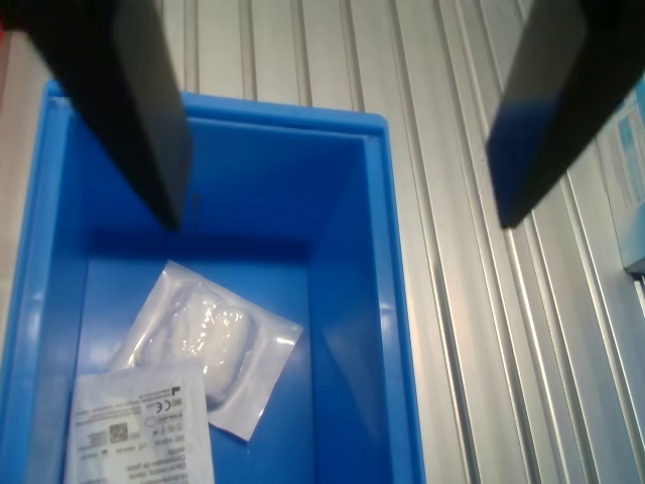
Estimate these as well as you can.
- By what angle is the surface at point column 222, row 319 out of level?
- 6 deg
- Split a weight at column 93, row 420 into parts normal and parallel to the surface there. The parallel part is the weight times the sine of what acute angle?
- 14 deg
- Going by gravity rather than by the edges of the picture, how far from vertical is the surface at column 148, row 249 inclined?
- 88 deg
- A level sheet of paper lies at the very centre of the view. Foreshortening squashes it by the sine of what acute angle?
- 62 deg
